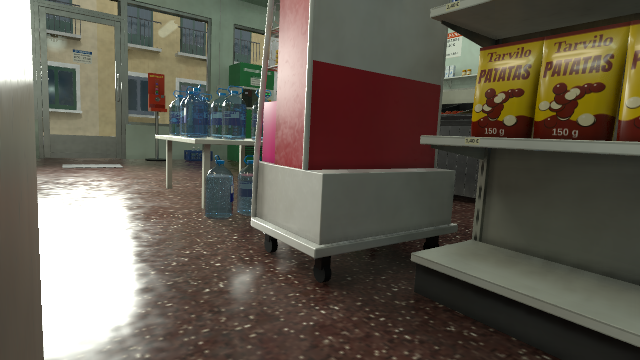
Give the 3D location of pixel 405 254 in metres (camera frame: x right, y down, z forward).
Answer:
(0.380, 0.331, 1.640)

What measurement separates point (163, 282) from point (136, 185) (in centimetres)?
231.5

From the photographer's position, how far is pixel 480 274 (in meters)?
1.03

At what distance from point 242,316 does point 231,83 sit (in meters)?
6.10

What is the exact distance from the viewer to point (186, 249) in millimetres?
1559

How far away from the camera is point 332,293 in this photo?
1.19 m

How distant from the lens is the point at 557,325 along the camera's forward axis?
88.3cm

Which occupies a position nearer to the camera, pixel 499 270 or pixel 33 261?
pixel 33 261

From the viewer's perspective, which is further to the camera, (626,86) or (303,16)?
(303,16)

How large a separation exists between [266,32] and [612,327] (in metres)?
1.36

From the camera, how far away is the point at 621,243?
105.1 cm

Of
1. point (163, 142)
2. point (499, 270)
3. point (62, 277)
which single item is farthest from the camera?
point (163, 142)

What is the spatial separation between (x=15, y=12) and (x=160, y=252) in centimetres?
134.4

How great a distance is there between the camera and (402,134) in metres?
1.51

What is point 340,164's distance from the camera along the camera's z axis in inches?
52.74

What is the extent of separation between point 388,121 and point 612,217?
773 mm

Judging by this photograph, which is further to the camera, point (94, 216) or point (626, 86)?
point (94, 216)

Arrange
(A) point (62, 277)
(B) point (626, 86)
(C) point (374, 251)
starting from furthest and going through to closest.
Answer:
(C) point (374, 251), (A) point (62, 277), (B) point (626, 86)

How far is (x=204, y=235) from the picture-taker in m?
1.78

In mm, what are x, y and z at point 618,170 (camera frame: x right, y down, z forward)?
(851, -27, 1052)

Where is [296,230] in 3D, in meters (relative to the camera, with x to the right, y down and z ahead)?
(-0.083, 0.178, 1.304)

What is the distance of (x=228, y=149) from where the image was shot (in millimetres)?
6774

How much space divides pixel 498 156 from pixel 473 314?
22.89 inches
